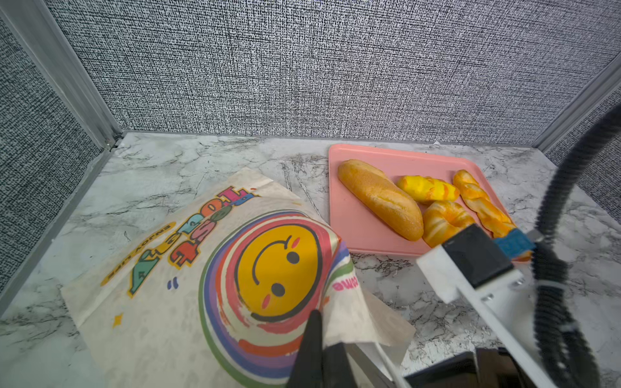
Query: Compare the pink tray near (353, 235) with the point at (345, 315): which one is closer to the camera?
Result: the point at (345, 315)
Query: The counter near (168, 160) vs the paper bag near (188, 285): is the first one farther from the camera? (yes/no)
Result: yes
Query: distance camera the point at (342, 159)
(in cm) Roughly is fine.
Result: 51 cm
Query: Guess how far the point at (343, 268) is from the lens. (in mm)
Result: 103 mm
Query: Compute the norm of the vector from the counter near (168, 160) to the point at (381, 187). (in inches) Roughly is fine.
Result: 17 in
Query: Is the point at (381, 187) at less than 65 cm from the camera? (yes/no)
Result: yes
